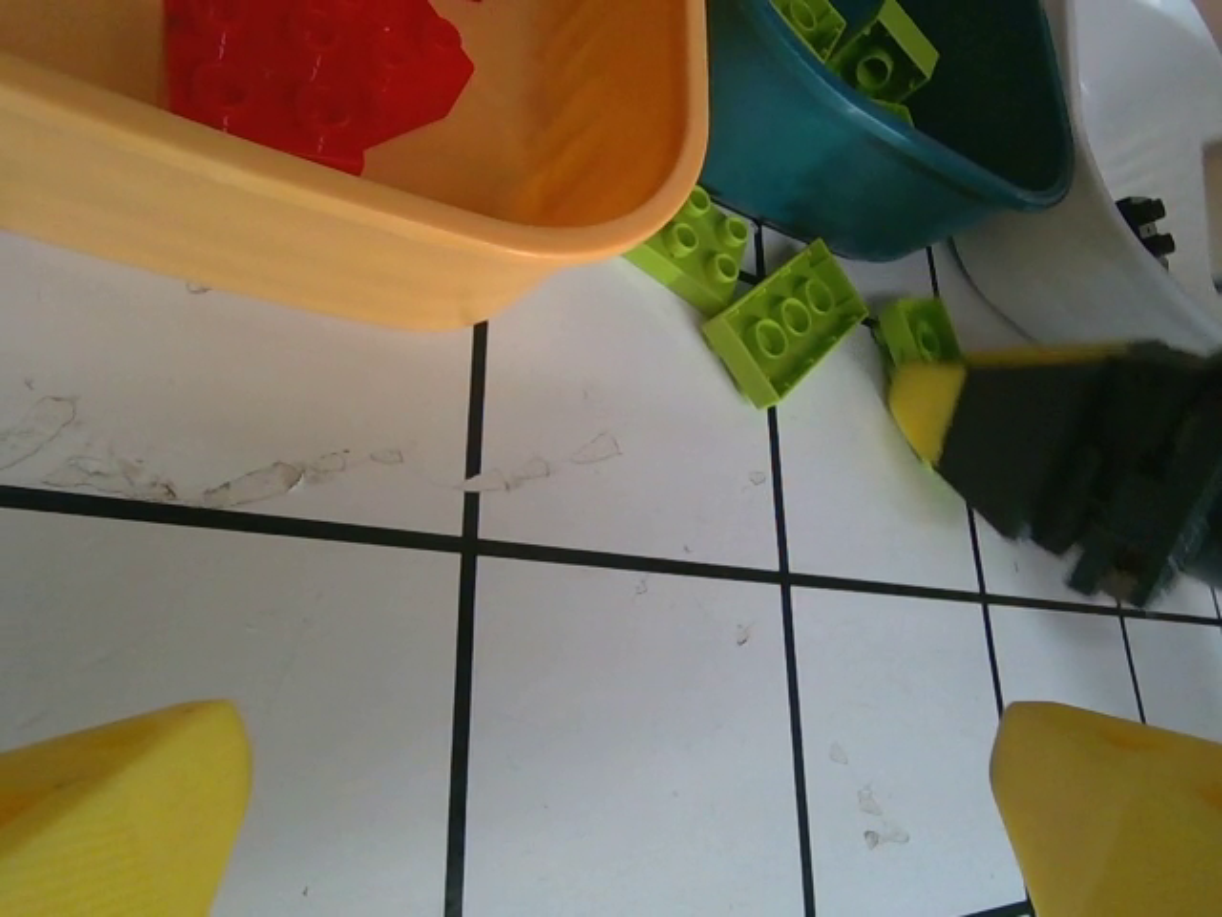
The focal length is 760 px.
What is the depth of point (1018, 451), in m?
0.226
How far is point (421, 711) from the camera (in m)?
0.160
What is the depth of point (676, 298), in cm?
23.2
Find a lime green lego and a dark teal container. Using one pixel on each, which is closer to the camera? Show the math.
Lime green lego: pixel (770, 339), depth ~ 24.0 cm
Dark teal container: pixel (808, 157), depth ~ 21.6 cm
Depths: 21.6 < 24.0
Answer: dark teal container
